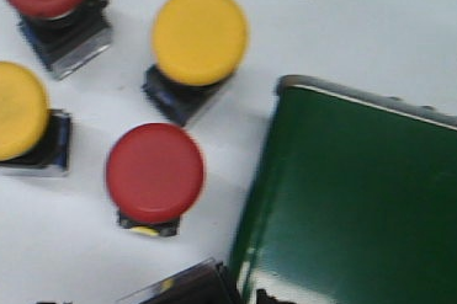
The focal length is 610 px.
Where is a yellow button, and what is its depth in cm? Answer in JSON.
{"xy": [0, 99], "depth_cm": 23.2}
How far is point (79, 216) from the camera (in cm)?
30.3
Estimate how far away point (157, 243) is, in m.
0.301
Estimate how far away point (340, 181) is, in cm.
23.4
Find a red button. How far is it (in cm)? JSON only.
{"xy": [155, 163], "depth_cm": 22.9}
